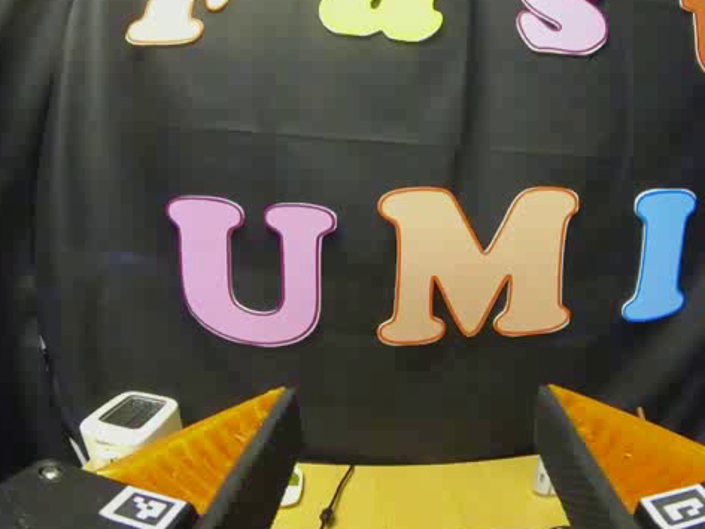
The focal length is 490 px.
Operator: Work out how far the tabletop at (434, 511) is from the camera's viewpoint. No need to be exact. Answer in a sentence.
Robot: From the viewpoint of this photo, the tabletop at (434, 511) is 689 mm away.
Operator: Can you tell how far the surface at (194, 277) is from the camera? No need to be exact. Answer in a sentence.
Robot: The distance between the camera and the surface at (194, 277) comes out to 800 mm.
Operator: Would you say the surface at (486, 394) sits under 400 mm away from the camera?
Robot: no
Operator: From this vantage point, how far off is the surface at (261, 379)? No need to be exact. Answer in a sentence.
Robot: In camera coordinates, the surface at (261, 379) has a depth of 832 mm.
Operator: From the camera, how far is the surface at (535, 321)? No need to be exact. Answer in a sentence.
Robot: Measured from the camera, the surface at (535, 321) is 768 mm away.
Operator: Estimate the distance between the camera and the surface at (102, 377). No need to be exact. Answer in a sentence.
Robot: Looking through the camera, the surface at (102, 377) is about 865 mm away.
Operator: please estimate depth for the surface at (298, 88)
No need to be exact. Answer in a sentence.
Robot: The depth of the surface at (298, 88) is 728 mm.
Operator: What's the camera depth reading for the surface at (592, 273)? No need to be exact. Answer in a sentence.
Robot: From the look of it, the surface at (592, 273) is 752 mm from the camera.
